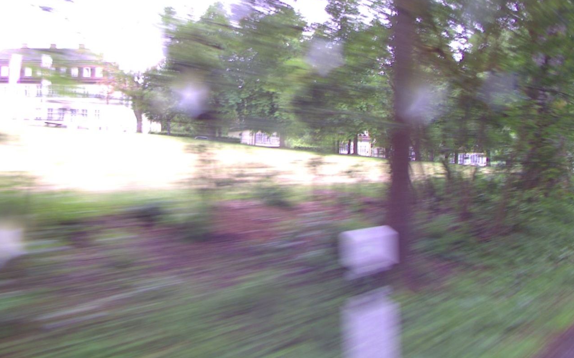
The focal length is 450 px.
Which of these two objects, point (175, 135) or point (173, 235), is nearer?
point (173, 235)

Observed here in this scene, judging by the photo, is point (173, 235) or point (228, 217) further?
point (228, 217)

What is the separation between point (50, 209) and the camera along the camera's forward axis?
5847mm

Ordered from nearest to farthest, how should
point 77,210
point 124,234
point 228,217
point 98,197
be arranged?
point 124,234 → point 77,210 → point 98,197 → point 228,217

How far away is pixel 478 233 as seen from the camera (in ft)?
30.8

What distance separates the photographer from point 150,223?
6.64 metres

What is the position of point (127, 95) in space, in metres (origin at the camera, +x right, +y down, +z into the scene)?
(-2.33, -1.17, 6.29)

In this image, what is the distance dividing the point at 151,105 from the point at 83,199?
192 cm

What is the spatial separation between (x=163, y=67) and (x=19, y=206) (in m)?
3.00

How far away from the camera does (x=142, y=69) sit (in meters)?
7.19

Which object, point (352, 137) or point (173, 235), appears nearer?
point (173, 235)

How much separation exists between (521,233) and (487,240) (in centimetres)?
129

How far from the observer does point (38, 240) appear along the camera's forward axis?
5219mm

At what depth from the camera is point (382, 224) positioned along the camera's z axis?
5.85m

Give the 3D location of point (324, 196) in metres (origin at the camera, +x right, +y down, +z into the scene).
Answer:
(0.86, 0.39, 10.91)

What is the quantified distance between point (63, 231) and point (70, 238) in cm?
23

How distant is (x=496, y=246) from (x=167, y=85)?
6256 mm

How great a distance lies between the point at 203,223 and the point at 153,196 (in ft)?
7.56

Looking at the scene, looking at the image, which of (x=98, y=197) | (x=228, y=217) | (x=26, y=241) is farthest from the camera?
(x=228, y=217)

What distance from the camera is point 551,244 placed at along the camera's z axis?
961 cm

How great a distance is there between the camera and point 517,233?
390 inches

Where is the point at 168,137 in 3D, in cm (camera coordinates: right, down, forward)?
(-206, -69, 762)

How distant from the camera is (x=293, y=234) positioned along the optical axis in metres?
7.25
